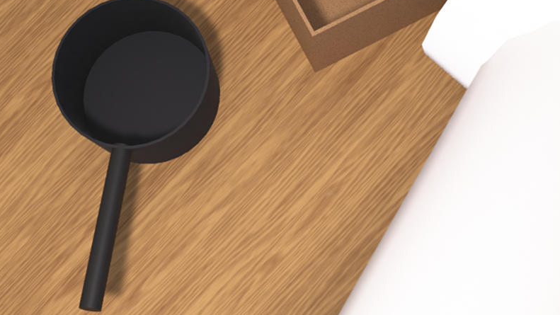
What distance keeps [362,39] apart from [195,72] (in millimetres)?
200

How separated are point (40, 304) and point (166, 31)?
0.346m

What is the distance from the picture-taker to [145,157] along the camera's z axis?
0.858 m

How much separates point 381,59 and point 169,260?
338 mm

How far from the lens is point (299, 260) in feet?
2.838

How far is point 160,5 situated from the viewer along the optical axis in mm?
845

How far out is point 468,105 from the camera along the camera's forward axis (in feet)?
0.925

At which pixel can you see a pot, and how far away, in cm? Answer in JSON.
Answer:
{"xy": [132, 100], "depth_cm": 91.2}

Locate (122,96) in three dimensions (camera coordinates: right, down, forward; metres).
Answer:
(-0.185, -0.072, 0.914)

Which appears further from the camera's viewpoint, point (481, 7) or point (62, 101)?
point (62, 101)

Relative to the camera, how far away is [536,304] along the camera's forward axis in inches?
8.51

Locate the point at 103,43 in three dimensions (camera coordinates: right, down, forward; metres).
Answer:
(-0.207, -0.134, 0.912)

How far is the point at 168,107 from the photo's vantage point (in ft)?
2.978

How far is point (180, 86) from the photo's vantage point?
2.992ft

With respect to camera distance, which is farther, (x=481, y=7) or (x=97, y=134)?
(x=97, y=134)

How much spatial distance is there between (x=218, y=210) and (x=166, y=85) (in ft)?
0.531

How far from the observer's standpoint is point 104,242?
77.0 centimetres
